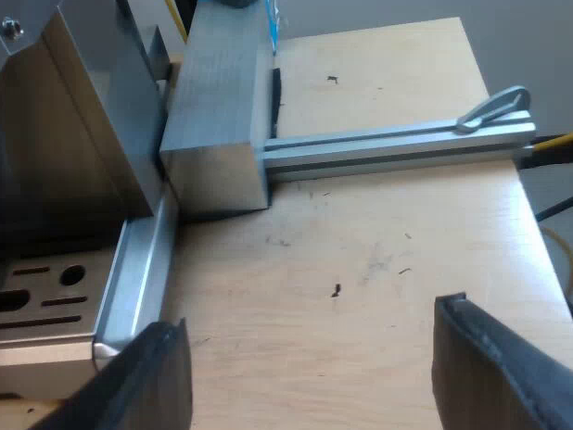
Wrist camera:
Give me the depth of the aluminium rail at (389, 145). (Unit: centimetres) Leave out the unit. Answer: 50.2
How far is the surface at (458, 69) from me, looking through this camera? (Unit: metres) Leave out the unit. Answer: 0.625
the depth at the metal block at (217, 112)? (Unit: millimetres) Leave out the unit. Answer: 494
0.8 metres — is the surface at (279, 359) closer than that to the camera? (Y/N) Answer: Y.
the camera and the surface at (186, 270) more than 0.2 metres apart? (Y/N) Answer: Y.
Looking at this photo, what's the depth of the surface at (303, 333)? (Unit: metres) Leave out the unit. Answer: 0.419
